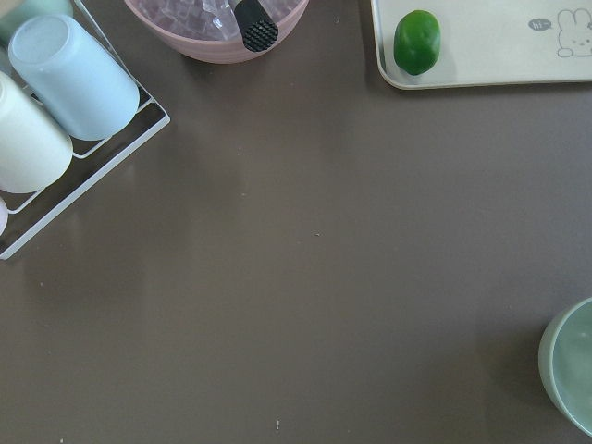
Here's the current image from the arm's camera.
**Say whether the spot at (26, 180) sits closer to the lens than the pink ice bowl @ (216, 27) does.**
Yes

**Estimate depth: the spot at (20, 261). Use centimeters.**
44.2 cm

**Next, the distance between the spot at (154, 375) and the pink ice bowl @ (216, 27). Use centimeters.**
35.3 cm

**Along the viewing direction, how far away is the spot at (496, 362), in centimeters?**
43.9 cm

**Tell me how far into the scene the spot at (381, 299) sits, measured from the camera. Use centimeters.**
44.7 cm

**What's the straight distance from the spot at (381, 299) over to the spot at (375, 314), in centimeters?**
1.8 cm

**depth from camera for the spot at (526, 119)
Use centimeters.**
48.7 cm

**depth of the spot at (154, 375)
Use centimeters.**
42.7 cm

